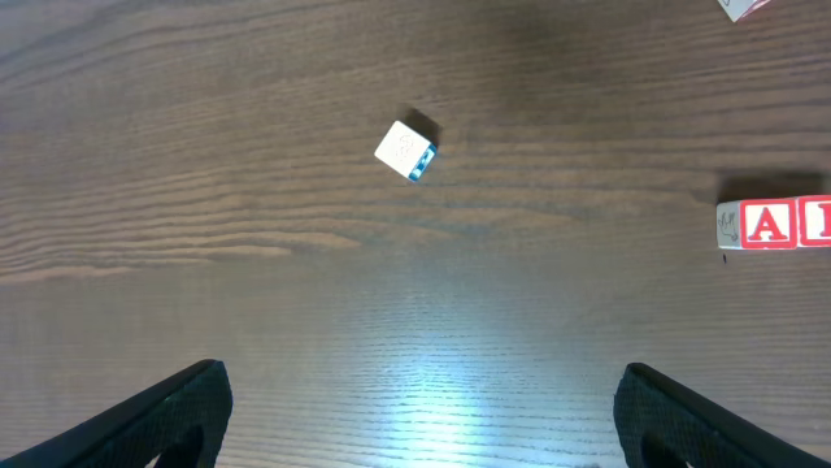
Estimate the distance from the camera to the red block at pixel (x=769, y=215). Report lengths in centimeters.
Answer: The red block at pixel (x=769, y=215) sits about 25 centimeters away.
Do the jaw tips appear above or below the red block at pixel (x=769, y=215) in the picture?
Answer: In the picture, the jaw tips are below the red block at pixel (x=769, y=215).
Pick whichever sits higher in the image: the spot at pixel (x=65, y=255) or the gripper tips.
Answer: In the image, the spot at pixel (x=65, y=255) appears higher than the gripper tips.
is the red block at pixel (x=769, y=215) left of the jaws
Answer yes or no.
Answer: no
